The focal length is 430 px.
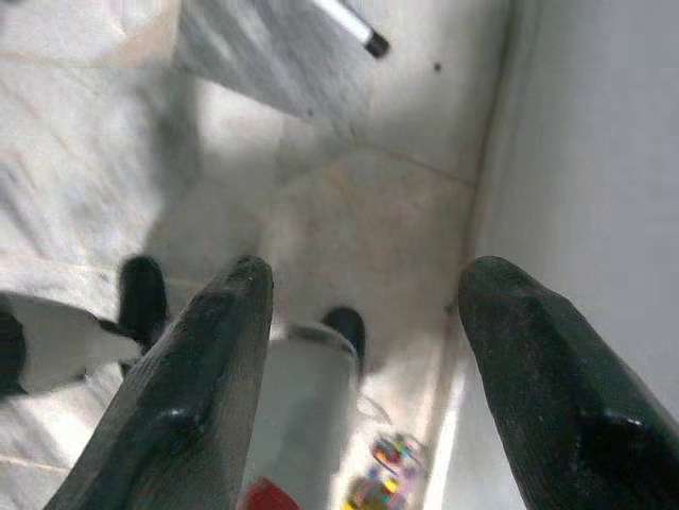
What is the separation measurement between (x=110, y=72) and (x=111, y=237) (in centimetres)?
25.2

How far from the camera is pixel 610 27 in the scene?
31.2 cm

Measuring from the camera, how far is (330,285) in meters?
0.64

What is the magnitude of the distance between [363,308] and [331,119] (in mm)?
281

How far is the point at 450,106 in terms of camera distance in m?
0.62

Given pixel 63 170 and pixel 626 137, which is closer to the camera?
pixel 626 137

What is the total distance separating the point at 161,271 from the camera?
65.7cm

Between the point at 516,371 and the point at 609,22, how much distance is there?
348 millimetres

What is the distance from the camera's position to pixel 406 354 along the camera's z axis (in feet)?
2.08

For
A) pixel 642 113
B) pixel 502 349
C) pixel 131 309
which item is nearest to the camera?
pixel 502 349

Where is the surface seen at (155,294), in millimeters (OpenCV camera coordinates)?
(-261, 65, 626)

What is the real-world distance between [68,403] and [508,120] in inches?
30.39

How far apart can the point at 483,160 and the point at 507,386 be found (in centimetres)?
56.2

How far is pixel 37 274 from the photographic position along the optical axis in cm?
67.5

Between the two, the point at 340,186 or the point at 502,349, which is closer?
the point at 502,349

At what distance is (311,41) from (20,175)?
49.7 centimetres

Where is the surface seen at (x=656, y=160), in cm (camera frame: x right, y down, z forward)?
(17.3, -4.8, 23.0)

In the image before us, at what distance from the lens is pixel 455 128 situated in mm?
616

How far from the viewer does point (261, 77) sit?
2.104 ft

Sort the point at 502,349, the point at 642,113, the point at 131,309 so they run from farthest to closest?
1. the point at 131,309
2. the point at 642,113
3. the point at 502,349

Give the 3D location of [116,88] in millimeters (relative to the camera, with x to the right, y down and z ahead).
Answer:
(-336, -247, 661)

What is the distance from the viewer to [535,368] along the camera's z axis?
0.220 feet

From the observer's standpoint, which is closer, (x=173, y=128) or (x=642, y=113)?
(x=642, y=113)
